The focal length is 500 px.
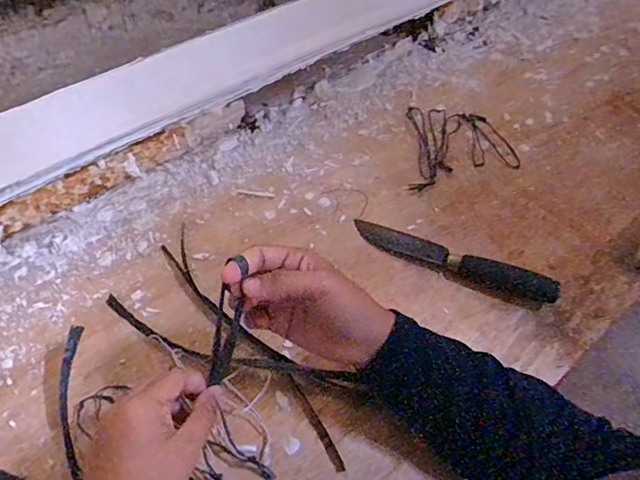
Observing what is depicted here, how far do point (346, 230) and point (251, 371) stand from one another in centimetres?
18.8

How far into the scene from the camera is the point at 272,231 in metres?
0.545

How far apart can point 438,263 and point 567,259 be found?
140 mm

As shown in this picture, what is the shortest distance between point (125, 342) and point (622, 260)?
520 mm

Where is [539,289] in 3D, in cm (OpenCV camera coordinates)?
(21.7, 4.9, 49.9)

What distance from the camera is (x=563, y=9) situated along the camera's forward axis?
2.793ft

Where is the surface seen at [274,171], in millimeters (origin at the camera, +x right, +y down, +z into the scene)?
(-54, -82, 602)

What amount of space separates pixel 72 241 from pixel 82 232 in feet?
0.042

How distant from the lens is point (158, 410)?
1.061 feet

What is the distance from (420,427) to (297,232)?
9.28 inches

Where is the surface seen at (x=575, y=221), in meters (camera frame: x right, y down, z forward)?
(0.293, -0.021, 0.578)

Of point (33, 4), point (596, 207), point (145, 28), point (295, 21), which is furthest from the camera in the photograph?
point (145, 28)

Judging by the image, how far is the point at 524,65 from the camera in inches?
29.85

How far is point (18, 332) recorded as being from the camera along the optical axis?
0.462 meters

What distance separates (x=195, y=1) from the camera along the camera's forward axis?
2.252 meters

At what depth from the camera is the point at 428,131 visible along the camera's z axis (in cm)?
65.5

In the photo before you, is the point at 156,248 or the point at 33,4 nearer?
the point at 156,248

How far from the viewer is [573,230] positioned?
1.861 feet

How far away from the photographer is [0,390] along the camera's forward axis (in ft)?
1.409

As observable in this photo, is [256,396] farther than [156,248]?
No

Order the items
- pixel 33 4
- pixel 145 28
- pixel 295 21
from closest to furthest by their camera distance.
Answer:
1. pixel 295 21
2. pixel 33 4
3. pixel 145 28

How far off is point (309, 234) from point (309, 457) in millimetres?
229

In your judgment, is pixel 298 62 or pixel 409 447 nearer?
pixel 409 447
